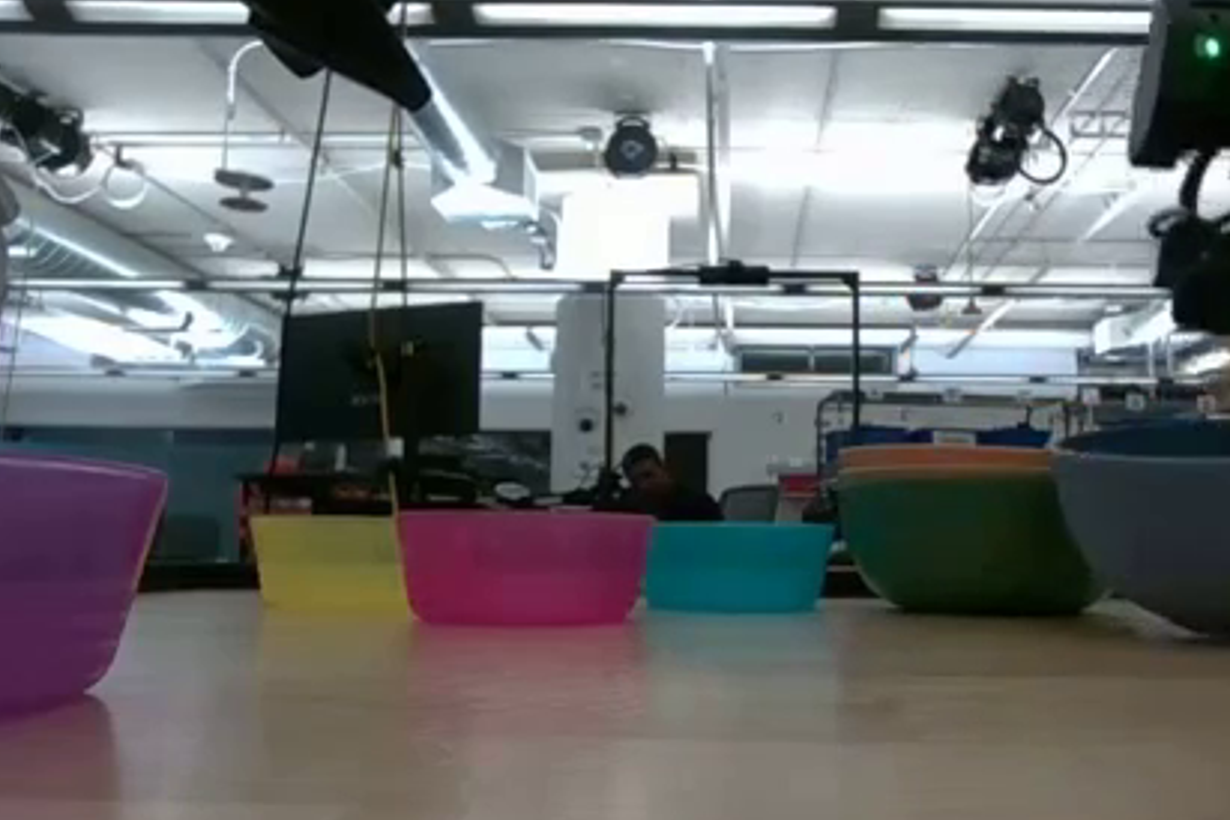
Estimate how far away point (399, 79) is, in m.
0.364
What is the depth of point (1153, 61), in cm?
41.0
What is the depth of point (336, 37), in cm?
35.5
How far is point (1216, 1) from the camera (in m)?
0.414
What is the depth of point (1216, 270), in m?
0.372
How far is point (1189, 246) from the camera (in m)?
0.435
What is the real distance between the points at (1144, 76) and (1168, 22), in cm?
2.8
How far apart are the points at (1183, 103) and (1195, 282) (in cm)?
8.2
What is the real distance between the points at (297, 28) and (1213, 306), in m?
0.353
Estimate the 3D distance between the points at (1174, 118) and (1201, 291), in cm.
8.4
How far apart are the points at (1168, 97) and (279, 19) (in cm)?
34.5
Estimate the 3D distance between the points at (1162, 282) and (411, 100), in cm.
33.3
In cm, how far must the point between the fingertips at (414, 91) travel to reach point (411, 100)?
0.8
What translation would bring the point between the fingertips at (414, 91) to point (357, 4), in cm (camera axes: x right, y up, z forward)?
-1.4, 2.4, -2.1
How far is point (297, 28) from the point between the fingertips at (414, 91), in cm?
4.4
